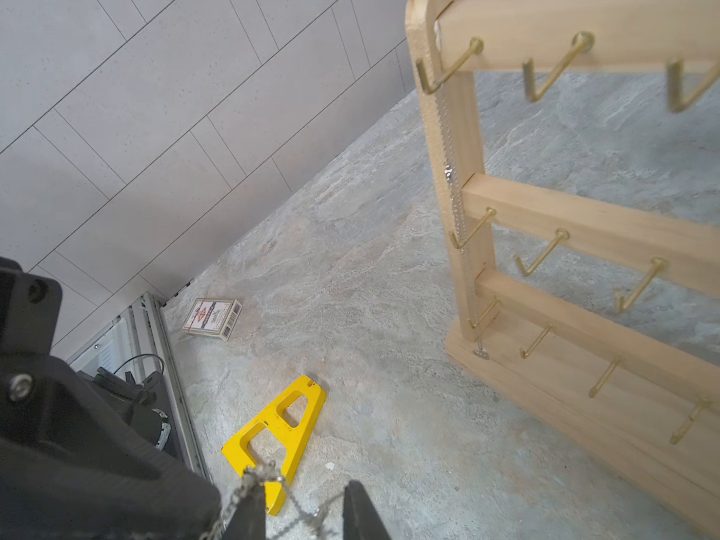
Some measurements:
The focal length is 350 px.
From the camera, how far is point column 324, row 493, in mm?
approx. 328 mm
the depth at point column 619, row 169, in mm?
approx. 443 mm
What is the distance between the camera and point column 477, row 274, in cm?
approx. 30.1 cm
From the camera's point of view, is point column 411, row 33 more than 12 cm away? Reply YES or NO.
YES
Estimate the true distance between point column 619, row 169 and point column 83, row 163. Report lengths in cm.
approx. 72.8 cm
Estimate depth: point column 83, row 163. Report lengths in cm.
approx. 50.3 cm
